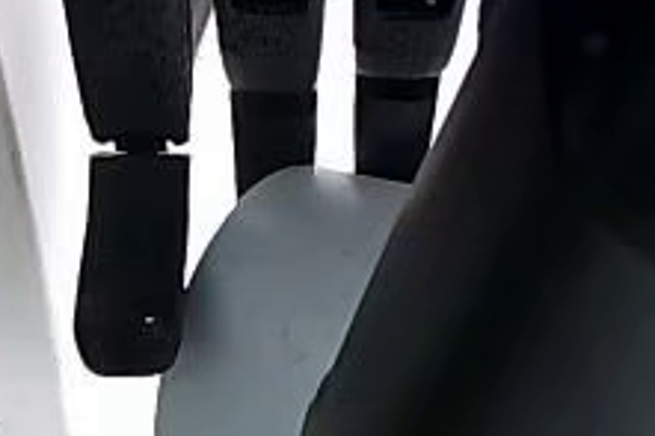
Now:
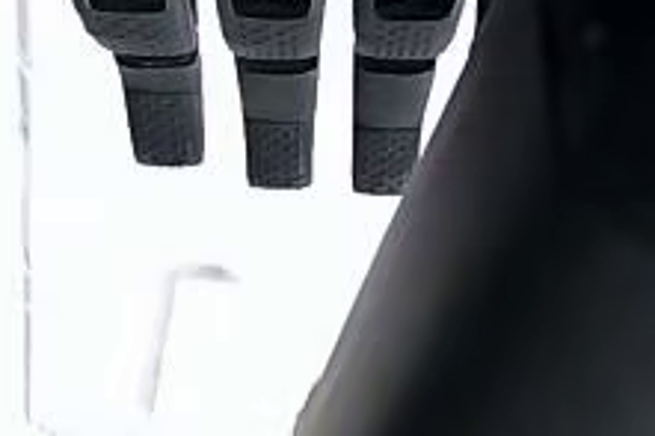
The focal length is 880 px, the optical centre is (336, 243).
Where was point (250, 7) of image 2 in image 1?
on the gripper
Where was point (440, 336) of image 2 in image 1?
on the gripper
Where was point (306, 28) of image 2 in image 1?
on the gripper
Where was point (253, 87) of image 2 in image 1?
on the gripper
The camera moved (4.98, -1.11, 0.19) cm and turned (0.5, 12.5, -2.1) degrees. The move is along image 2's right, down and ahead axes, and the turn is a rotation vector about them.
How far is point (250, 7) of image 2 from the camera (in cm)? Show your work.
Match in image 1: it moves with the camera, so can't triangulate
Estimated depth ≈ 13.3 cm
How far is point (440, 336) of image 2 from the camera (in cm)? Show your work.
Match in image 1: it moves with the camera, so can't triangulate
Estimated depth ≈ 5.0 cm
